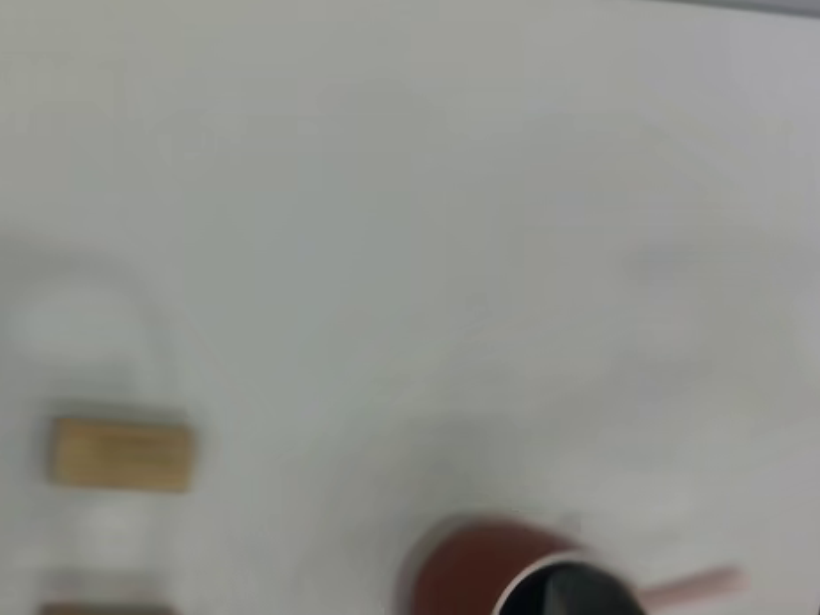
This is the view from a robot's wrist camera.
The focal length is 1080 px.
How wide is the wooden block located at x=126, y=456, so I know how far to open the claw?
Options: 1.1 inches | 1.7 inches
1.1 inches
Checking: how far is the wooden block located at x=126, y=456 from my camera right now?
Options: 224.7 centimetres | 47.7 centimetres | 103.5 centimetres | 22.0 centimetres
47.7 centimetres
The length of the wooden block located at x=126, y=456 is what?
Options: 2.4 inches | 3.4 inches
2.4 inches
